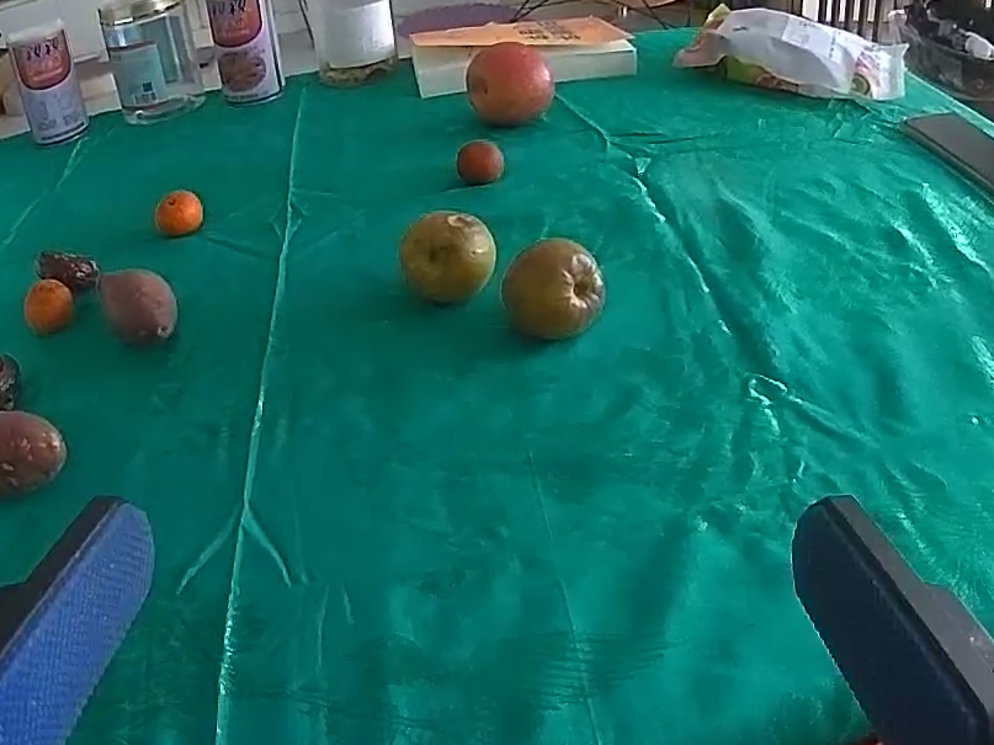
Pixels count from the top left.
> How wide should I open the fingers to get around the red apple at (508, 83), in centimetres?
6.7 cm
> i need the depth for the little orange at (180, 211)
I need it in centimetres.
48.6 cm
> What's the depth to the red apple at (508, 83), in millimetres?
566 mm
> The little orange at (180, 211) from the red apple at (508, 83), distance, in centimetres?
26.0 cm
